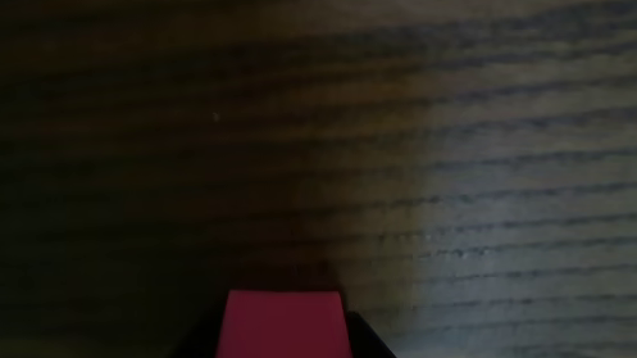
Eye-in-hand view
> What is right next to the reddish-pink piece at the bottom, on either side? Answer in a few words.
Small black parts
> Distance from camera to the spot at (430, 345): does it exceed 140 millimetres? (Y/N)
N
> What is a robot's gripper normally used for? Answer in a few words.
Grasping and moving objects
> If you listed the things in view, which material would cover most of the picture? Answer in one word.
Wood
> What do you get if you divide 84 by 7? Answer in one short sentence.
84 divided by 7 is 12.
> Guess how far the spot at (556, 176) is from the lens. (Unit: millimetres) Leave out the unit.
99
> From where the camera is, is the spot at (559, 254) the more distant one compared to the point at (281, 343)? (Y/N)
Y
